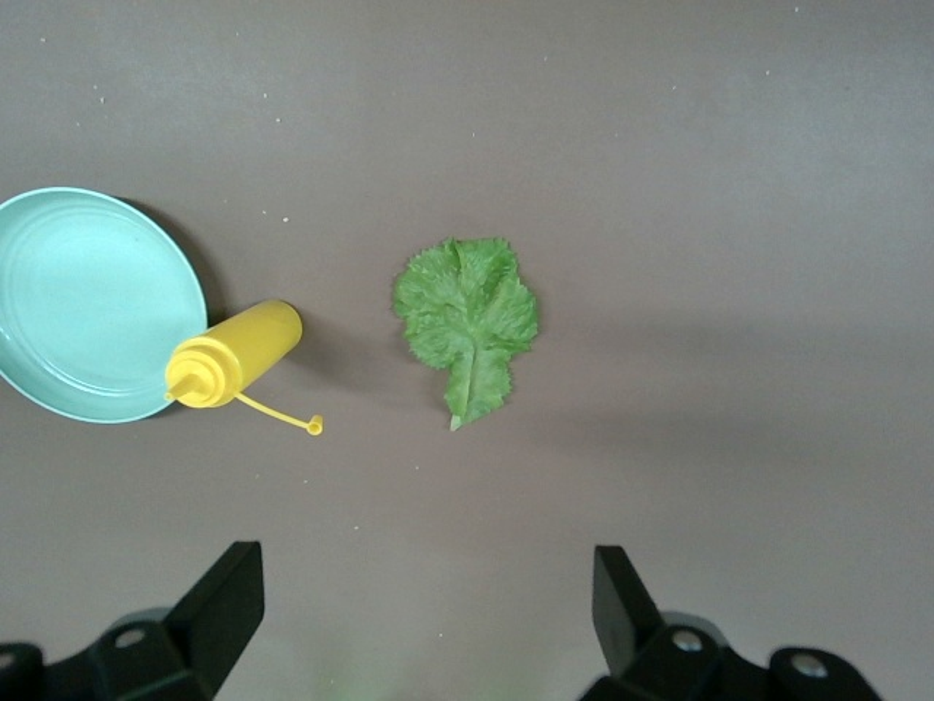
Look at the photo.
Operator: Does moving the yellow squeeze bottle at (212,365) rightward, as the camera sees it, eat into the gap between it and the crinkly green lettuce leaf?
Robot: yes
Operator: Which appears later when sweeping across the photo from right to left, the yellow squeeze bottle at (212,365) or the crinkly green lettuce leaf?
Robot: the yellow squeeze bottle
